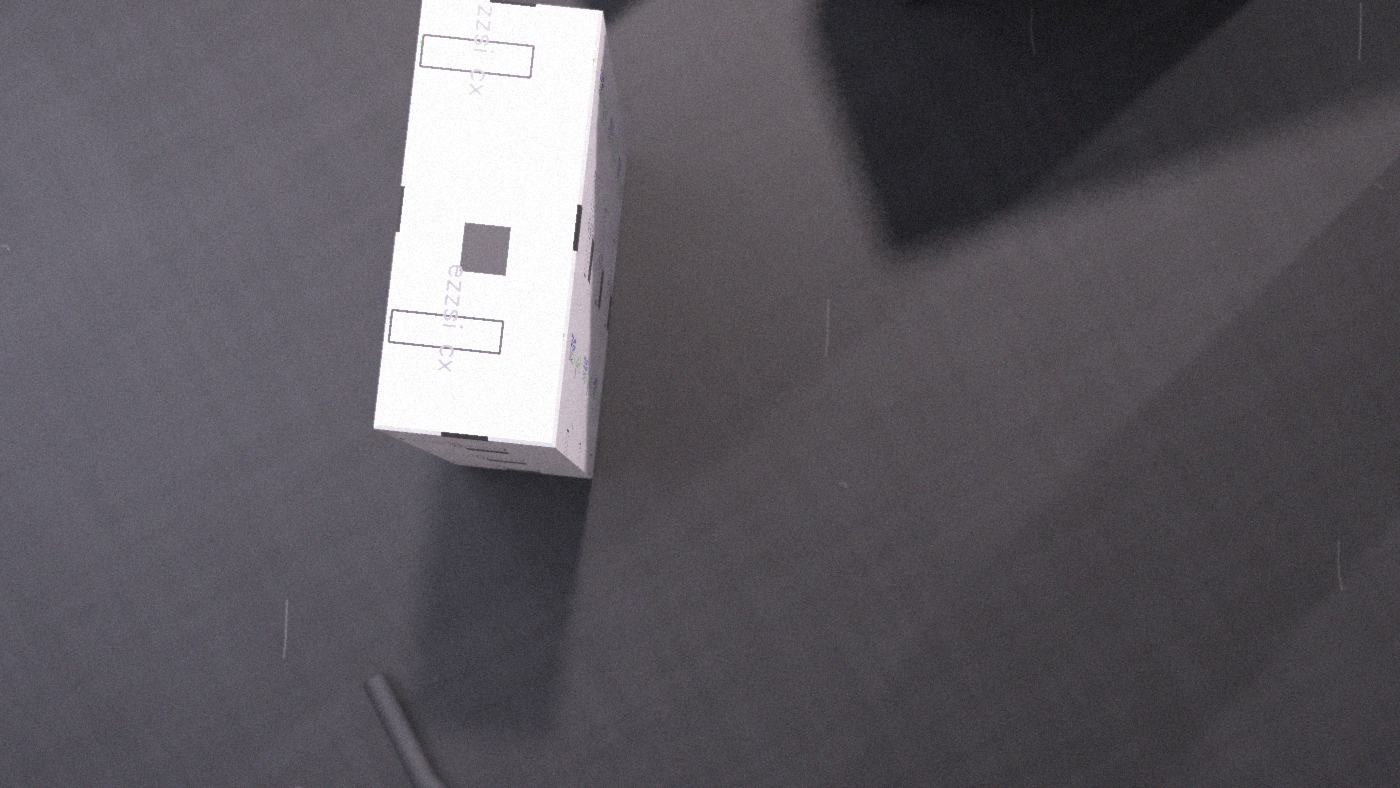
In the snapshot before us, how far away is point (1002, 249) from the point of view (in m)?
0.665

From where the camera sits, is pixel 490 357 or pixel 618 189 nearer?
pixel 490 357

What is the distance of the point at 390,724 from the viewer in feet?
2.133

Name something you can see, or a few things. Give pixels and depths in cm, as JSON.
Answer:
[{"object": "box", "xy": [505, 239], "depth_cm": 49.4}]

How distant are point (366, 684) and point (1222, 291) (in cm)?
24.5

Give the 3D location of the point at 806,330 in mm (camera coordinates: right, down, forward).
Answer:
(28, -17, 663)

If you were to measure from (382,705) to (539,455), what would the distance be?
0.451 feet

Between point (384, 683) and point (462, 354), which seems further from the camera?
point (384, 683)

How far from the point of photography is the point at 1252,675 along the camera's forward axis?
0.657 m

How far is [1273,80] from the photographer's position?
66.8cm

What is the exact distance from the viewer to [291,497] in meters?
0.660

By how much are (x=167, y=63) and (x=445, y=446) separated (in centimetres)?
18.0

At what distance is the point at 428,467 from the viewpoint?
661 millimetres

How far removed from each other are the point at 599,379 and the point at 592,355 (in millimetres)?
47

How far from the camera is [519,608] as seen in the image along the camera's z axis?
25.91 inches

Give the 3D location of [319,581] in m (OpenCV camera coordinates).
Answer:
(-0.099, 0.049, 0.659)

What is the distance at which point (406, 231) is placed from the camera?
0.494m

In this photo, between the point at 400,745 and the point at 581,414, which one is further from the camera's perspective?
the point at 400,745
